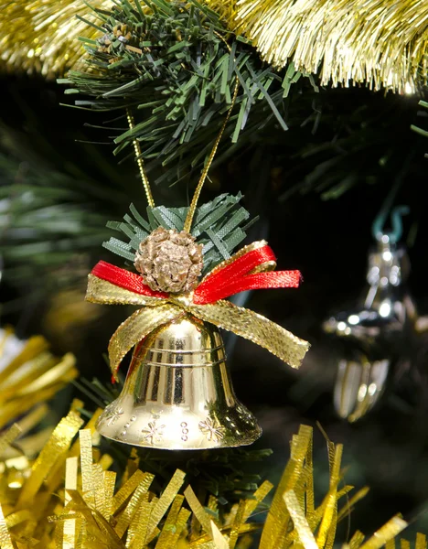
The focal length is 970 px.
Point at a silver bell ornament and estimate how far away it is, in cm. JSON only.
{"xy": [374, 328], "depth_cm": 34.1}
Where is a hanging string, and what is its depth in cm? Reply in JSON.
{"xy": [213, 152], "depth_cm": 28.9}
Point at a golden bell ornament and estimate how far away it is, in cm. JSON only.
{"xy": [179, 393], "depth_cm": 29.1}
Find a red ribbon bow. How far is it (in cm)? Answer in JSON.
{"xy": [213, 280], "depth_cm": 28.9}
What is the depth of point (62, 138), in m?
0.397
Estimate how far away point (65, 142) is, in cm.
39.9
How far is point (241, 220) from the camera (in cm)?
30.6
